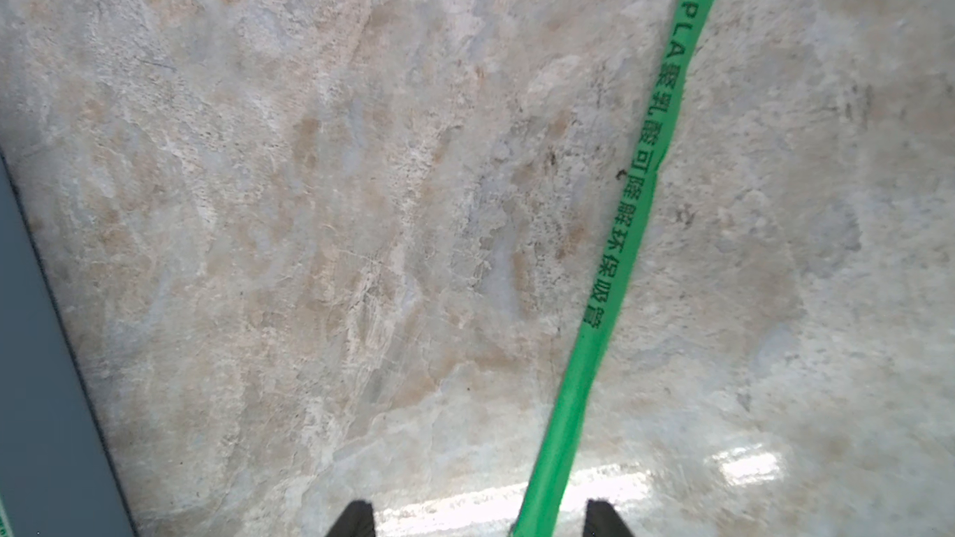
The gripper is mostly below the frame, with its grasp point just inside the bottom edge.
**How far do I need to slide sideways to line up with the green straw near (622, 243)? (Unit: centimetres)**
Right: 4.0 centimetres.

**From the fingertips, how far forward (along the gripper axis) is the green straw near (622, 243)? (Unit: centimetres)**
6.9 centimetres.

